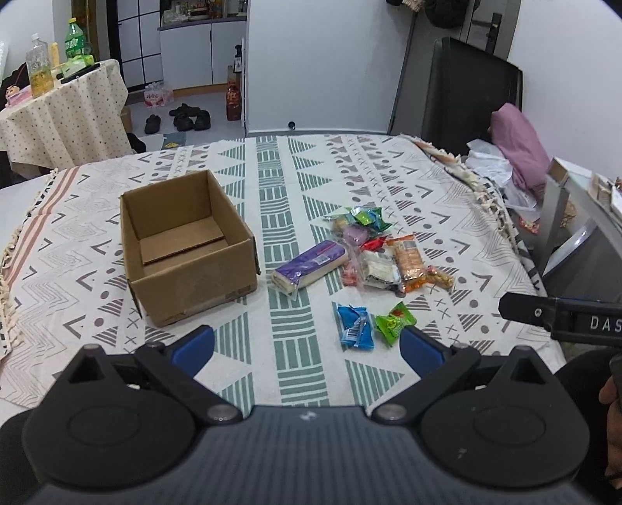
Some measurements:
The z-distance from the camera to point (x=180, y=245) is 0.444 m.
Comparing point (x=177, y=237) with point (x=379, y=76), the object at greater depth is point (x=379, y=76).
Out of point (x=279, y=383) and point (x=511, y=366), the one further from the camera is point (x=279, y=383).
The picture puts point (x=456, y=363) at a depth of 0.078 m.
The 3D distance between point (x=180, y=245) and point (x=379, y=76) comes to 1.632 m.
